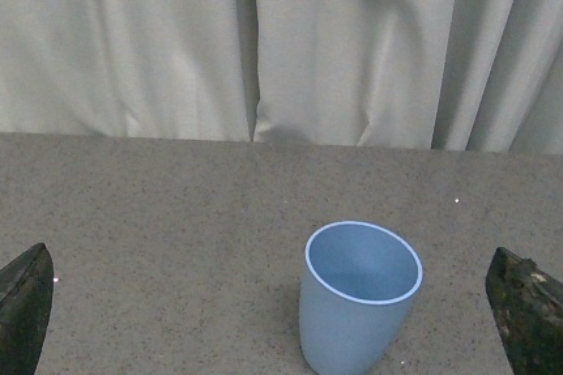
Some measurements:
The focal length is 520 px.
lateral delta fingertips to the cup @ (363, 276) Looks like 99 mm to the right.
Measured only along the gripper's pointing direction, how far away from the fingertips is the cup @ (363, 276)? The cup @ (363, 276) is 220 mm ahead.
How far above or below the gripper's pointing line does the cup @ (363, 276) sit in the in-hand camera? 198 mm down in the tool frame.
